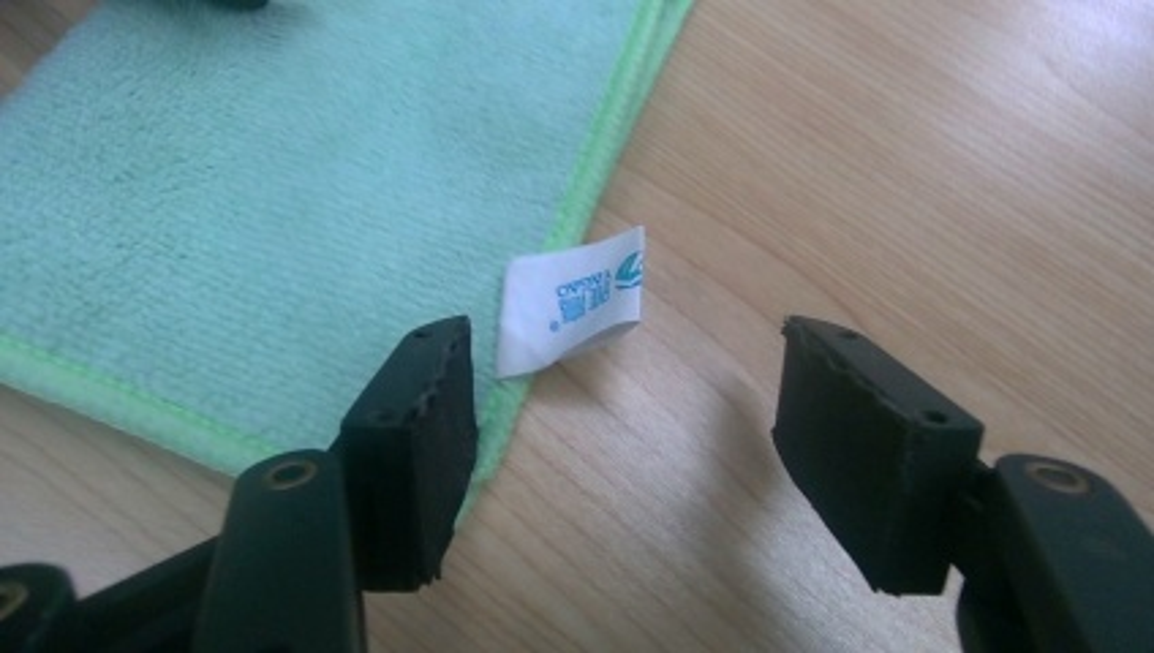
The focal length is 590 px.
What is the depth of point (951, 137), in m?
0.145
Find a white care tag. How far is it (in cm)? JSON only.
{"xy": [570, 303], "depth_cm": 10.1}
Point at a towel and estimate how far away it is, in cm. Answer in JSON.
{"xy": [289, 167], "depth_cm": 11.7}
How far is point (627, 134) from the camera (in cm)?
14.0
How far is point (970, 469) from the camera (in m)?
0.065
